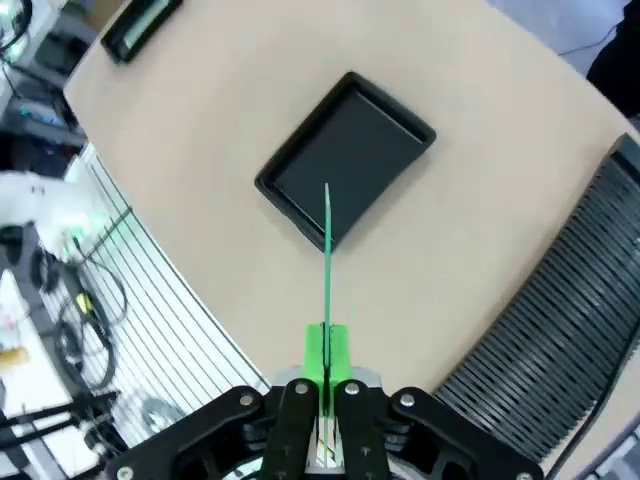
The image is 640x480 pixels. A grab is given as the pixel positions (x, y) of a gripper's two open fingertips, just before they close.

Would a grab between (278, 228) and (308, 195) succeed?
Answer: Yes

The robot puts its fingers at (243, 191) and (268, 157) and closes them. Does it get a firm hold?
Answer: No

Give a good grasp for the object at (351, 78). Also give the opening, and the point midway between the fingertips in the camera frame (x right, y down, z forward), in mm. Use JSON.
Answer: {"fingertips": [[298, 116], [326, 146]], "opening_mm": 61, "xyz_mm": [-10, -152, 446]}

